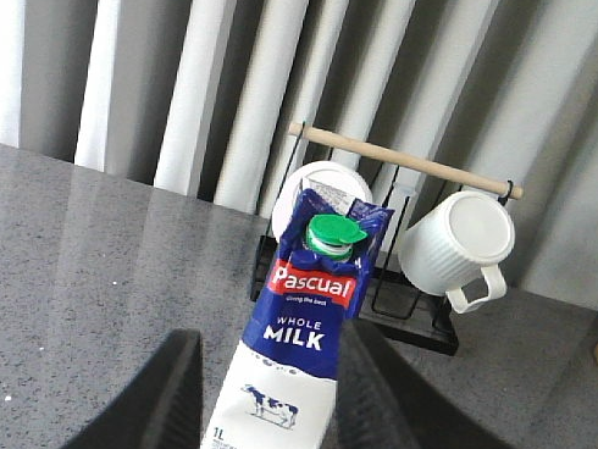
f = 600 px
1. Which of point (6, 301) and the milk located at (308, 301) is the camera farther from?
Point (6, 301) is further.
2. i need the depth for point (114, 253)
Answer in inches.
Somewhere near 24.5 in.
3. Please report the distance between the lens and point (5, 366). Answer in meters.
The camera is 0.445 m from point (5, 366).
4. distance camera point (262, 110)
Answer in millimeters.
The camera is 744 mm from point (262, 110).
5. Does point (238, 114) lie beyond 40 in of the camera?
No
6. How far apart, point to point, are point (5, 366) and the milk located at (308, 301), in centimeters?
Around 24.8 cm, point to point.
